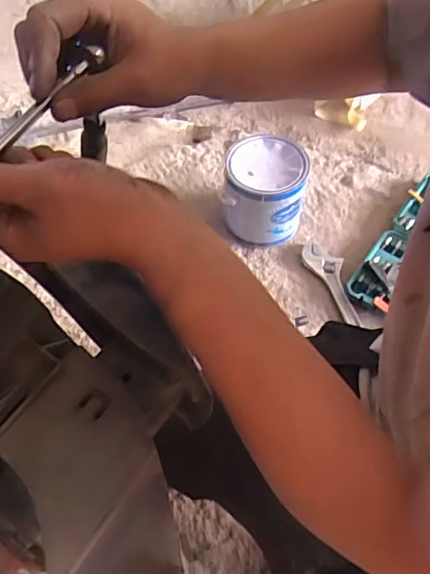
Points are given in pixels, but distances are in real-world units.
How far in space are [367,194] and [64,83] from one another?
931mm

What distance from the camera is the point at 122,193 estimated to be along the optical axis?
27.4 centimetres

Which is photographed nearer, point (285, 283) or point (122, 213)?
point (122, 213)

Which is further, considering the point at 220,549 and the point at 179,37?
the point at 220,549

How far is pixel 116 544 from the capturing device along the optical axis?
0.28 metres

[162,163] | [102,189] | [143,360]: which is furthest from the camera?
[162,163]

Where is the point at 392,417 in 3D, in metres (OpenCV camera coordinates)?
(0.147, 0.108, 0.433)

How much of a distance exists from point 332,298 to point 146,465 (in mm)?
755

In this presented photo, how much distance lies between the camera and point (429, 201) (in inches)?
14.97

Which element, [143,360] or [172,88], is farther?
[143,360]

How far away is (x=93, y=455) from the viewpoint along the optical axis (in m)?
0.30

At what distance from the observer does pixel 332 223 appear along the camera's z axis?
43.62 inches

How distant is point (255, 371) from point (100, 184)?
5.21 inches

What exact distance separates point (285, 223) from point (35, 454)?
0.80 meters

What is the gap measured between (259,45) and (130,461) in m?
0.31

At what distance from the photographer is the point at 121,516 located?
0.924 ft

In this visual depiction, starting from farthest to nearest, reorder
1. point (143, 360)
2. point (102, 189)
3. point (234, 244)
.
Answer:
point (234, 244)
point (143, 360)
point (102, 189)

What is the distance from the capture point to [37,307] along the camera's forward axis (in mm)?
346

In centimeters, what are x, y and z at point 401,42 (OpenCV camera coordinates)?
(14.7, -19.3, 41.8)

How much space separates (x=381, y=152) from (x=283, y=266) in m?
0.45

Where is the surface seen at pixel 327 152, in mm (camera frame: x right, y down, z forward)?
(266, -320, 1246)

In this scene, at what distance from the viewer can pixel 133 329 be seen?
1.371 ft

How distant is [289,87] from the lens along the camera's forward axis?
434 millimetres
